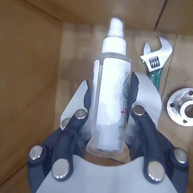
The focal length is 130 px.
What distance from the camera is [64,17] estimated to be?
180 millimetres

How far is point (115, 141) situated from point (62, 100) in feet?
0.474

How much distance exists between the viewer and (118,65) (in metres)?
0.110

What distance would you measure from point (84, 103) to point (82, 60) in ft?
0.398

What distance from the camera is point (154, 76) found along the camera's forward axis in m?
0.169

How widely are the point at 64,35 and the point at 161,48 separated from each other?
0.515ft

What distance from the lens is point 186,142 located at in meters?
0.178

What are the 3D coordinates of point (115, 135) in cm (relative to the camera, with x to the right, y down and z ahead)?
(1.6, 3.4, 11.1)

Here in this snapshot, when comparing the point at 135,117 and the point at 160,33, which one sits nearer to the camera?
the point at 135,117

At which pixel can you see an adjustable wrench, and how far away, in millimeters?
(155, 59), 165 millimeters

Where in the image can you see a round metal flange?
[187,106]

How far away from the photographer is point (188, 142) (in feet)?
0.579

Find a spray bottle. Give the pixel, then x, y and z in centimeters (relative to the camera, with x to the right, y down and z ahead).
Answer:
(113, 62), at (1.5, -3.1, 11.0)

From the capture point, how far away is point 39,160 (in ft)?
0.237

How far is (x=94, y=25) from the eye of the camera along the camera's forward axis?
185mm

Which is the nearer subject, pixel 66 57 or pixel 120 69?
pixel 120 69

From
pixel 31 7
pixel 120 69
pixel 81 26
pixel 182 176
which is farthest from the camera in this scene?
pixel 81 26

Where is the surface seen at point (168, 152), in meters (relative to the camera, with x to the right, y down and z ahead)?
(0.040, 0.032, 0.069)

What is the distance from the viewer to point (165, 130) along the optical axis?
0.184 metres
